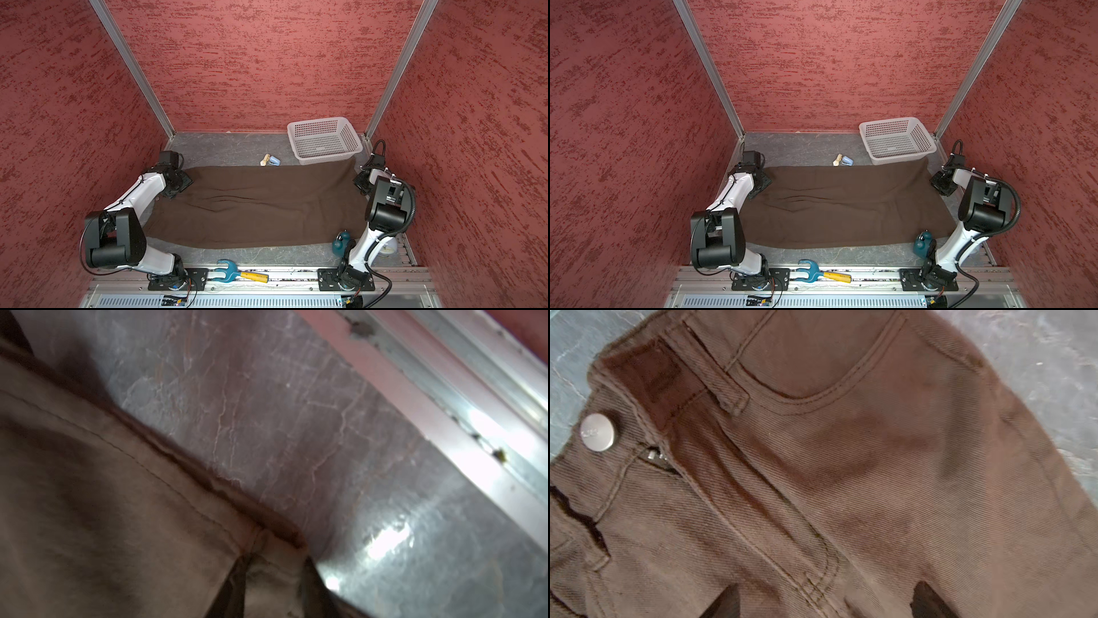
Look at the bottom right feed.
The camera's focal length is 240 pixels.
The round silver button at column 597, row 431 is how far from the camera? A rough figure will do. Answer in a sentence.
As far as I can tell, the round silver button at column 597, row 431 is 11 cm from the camera.

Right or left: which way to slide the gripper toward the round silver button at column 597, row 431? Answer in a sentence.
Relative to the end effector, the round silver button at column 597, row 431 falls on the left.

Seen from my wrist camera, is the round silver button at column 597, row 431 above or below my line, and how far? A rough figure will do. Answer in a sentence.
In the wrist view, the vertical jog that puts the tool tip in line with the round silver button at column 597, row 431 is 5 cm up.

